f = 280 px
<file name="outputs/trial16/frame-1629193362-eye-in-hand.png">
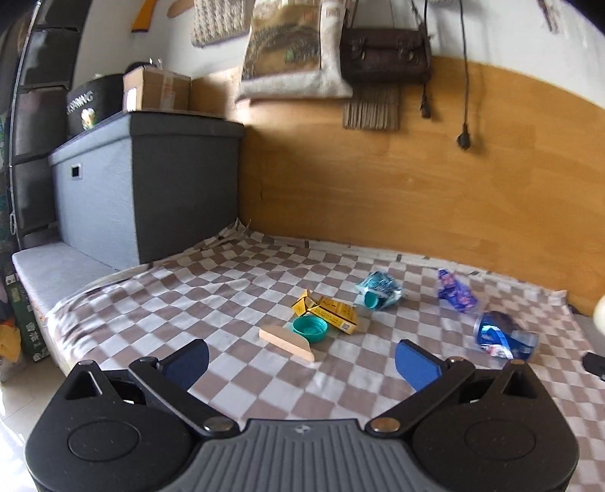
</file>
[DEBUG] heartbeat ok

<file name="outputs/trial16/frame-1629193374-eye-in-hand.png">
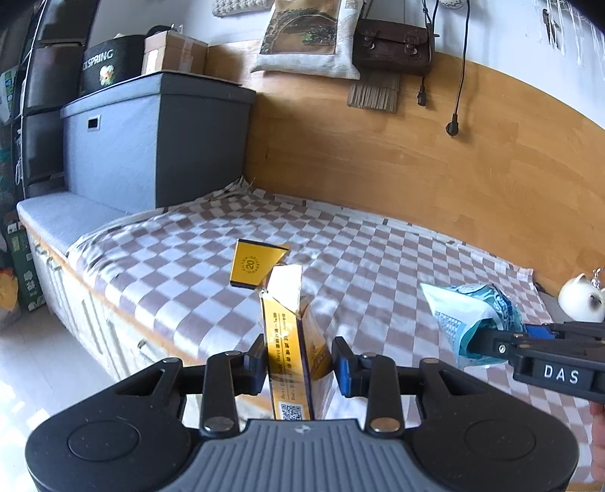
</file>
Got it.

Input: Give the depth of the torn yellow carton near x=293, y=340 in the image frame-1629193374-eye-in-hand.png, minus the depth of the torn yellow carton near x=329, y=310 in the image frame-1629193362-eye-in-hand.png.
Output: -0.288 meters
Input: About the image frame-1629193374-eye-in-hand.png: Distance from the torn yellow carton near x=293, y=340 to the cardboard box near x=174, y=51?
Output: 0.977 meters
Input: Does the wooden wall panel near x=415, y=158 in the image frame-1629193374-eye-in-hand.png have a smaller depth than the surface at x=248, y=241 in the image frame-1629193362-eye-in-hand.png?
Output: yes
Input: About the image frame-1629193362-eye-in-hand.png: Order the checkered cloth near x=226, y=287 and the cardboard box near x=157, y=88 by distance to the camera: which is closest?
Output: the checkered cloth
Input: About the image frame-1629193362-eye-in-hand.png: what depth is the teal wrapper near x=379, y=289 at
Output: 0.461 meters
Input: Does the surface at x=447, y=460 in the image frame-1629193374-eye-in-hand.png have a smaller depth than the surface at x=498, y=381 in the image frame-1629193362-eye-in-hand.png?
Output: yes
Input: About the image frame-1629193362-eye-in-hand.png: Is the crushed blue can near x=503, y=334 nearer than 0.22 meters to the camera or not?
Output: no
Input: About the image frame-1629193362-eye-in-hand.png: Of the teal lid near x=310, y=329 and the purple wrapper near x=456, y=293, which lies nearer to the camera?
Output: the teal lid
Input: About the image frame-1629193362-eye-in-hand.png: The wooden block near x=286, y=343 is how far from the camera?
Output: 0.366 meters
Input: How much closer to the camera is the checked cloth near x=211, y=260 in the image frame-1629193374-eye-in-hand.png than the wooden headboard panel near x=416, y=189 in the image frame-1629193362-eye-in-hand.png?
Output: 0.125 meters
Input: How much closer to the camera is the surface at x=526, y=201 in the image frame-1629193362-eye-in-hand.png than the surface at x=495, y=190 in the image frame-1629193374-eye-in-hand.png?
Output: 0.112 meters
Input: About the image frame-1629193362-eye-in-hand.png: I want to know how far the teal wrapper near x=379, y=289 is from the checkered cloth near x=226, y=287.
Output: 0.282 meters
